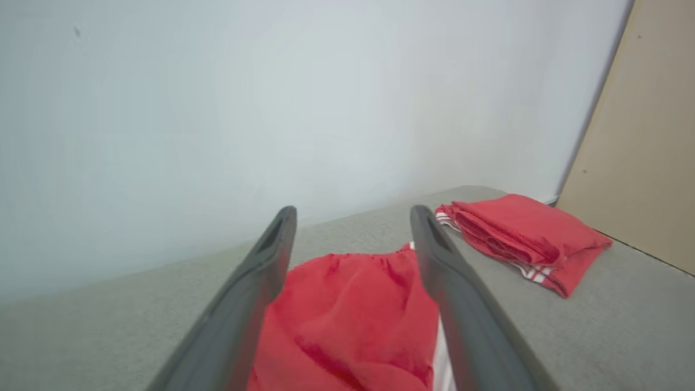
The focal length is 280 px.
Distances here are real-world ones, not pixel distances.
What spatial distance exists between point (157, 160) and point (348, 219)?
0.294m

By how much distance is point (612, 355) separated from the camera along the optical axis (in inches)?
9.58

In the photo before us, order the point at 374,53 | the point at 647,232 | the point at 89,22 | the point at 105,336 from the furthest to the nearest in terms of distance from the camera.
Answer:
the point at 647,232, the point at 374,53, the point at 89,22, the point at 105,336

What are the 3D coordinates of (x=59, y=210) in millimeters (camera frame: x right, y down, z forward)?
(-389, 19, 363)

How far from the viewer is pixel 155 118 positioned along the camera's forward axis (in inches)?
15.17

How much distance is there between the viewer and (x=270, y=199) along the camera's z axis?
51.7 centimetres

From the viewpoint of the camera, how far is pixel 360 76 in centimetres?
51.6

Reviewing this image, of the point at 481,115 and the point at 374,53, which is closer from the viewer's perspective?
the point at 374,53

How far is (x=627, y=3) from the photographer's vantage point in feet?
2.758

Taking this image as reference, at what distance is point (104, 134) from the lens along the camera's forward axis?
36.3cm

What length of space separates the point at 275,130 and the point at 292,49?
0.127m

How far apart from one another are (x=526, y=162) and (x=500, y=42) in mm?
442

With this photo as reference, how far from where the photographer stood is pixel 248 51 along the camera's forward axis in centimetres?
41.3

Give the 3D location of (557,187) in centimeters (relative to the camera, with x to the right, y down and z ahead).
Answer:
(85.7, -3.2, 112.0)

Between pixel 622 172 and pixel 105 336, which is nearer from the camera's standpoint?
pixel 105 336

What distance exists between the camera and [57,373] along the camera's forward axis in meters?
0.187

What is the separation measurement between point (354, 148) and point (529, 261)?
1.182ft

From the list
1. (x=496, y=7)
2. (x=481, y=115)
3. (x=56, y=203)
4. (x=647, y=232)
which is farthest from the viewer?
(x=647, y=232)

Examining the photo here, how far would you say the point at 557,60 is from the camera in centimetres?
79.9

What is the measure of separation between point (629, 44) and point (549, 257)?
36.64 inches

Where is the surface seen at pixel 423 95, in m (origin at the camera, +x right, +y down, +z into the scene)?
(0.162, -0.213, 0.604)

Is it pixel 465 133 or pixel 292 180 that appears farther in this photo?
pixel 465 133

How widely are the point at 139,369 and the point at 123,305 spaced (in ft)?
0.274
